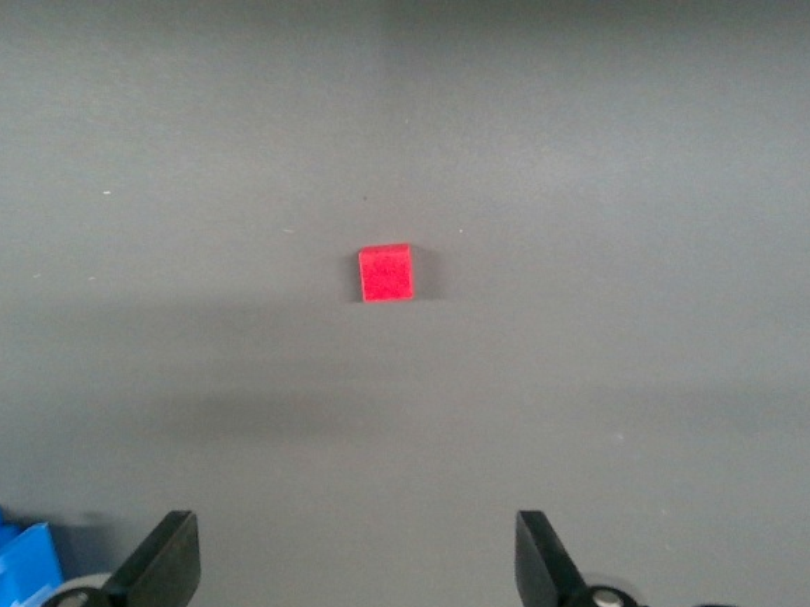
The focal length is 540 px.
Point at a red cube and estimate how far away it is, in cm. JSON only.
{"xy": [386, 265], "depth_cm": 39.3}
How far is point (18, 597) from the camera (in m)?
0.43
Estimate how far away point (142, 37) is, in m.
0.38
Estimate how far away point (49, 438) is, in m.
0.47
